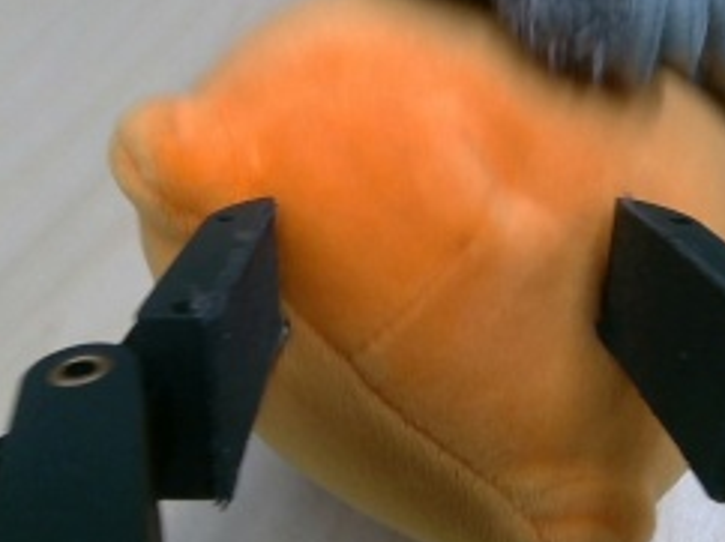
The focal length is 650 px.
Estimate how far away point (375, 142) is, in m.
0.101
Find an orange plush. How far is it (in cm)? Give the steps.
Location: (444, 163)
Edges: (329, 487), (502, 31)
Span in pixels = √((502 - 329)² + (487 - 31)²) = 488 px
True span ≈ 8.5 cm
Depth = focal length × true span / span in pixels = 650 × 8.5 / 488 = 11.3 cm
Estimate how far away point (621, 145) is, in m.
0.110
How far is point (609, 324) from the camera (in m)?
0.095
